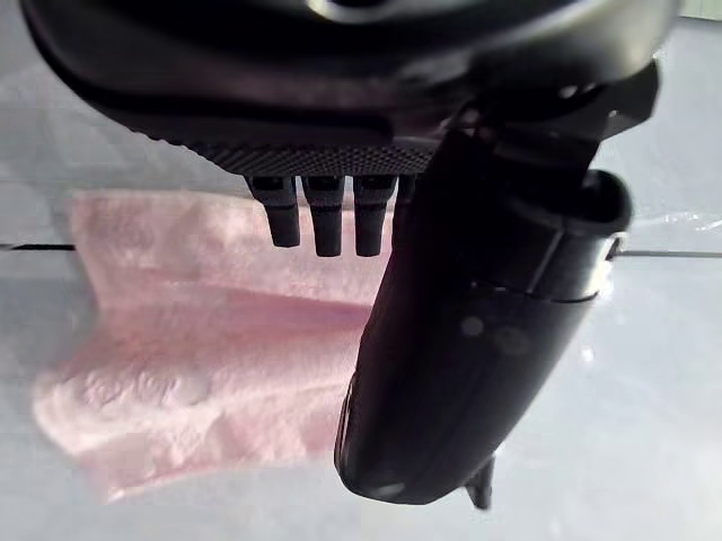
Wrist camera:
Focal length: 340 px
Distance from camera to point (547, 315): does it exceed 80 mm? Nope.
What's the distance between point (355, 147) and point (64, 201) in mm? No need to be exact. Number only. 348
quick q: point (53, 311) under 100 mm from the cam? Nope.
